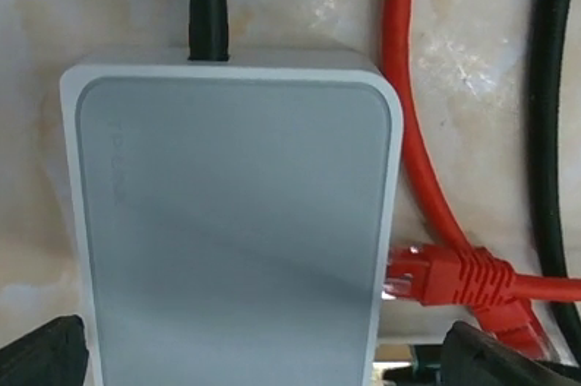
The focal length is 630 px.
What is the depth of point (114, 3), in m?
0.14
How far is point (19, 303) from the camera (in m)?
0.17
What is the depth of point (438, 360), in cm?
17.7
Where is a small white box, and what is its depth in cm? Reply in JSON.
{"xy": [234, 155], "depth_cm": 13.0}
